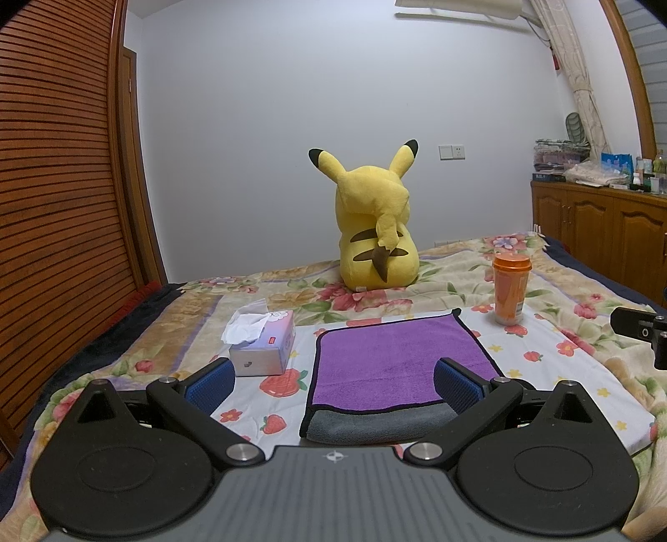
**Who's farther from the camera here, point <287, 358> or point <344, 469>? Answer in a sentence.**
The more distant is point <287, 358>.

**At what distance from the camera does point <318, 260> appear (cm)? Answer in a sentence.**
It's about 191.0 cm away.

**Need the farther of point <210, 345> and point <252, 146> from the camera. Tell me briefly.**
Point <252, 146>, I'd say.

